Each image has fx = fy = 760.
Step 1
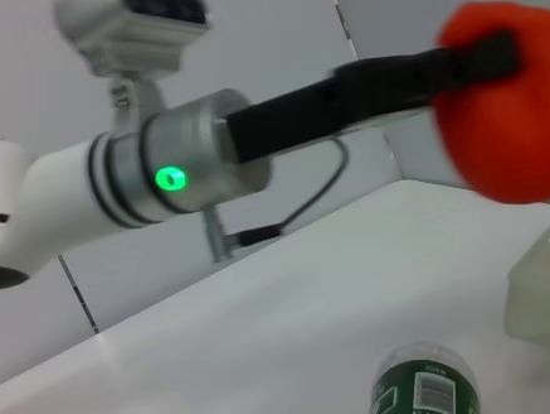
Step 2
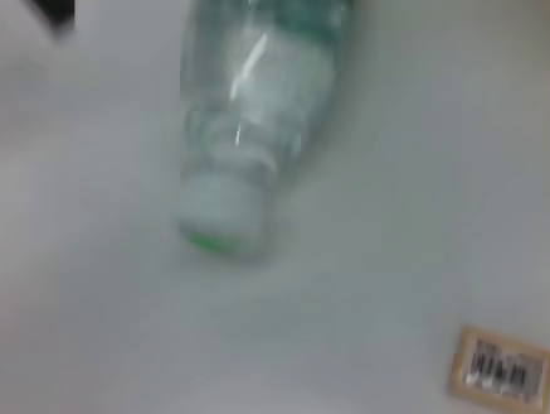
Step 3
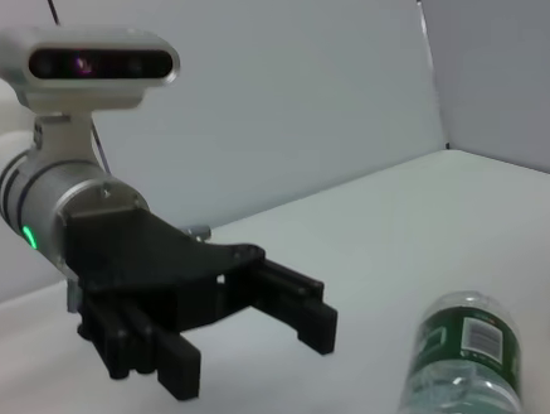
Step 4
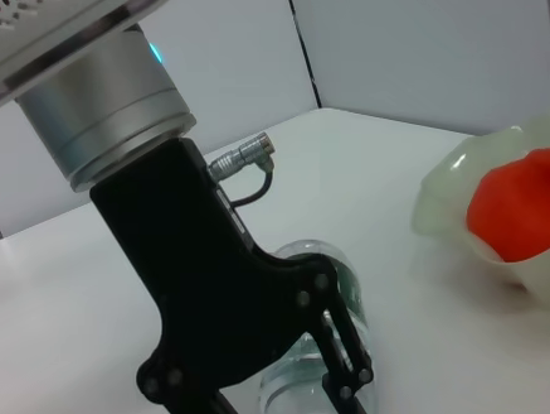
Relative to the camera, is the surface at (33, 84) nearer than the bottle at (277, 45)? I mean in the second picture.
no
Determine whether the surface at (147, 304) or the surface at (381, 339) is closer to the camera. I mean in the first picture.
the surface at (381, 339)
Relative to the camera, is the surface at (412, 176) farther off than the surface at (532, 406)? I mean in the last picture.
yes
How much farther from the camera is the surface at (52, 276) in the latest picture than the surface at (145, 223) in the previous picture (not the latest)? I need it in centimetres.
29.4 centimetres
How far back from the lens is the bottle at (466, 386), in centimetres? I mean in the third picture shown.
36.2 centimetres
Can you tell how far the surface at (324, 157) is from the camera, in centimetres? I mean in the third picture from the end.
30.4 centimetres
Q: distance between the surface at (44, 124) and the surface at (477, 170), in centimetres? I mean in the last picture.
32.3 centimetres
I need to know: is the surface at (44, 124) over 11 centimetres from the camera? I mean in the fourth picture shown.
yes
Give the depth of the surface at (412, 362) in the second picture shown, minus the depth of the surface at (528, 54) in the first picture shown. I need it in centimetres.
-5.5 centimetres
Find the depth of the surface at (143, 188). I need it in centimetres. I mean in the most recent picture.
27.7 centimetres
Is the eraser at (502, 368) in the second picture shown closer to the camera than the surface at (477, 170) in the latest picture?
yes
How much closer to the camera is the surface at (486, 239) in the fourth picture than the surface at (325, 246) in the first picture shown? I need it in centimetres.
38.5 centimetres
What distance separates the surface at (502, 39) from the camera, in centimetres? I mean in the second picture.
31.6 centimetres
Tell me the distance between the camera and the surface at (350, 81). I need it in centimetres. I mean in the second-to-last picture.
89.5 centimetres
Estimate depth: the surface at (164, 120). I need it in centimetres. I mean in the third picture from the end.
31.8 centimetres
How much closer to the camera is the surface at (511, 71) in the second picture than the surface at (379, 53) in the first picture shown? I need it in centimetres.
54.9 centimetres
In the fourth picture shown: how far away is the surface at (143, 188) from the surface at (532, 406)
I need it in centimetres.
20.9 centimetres
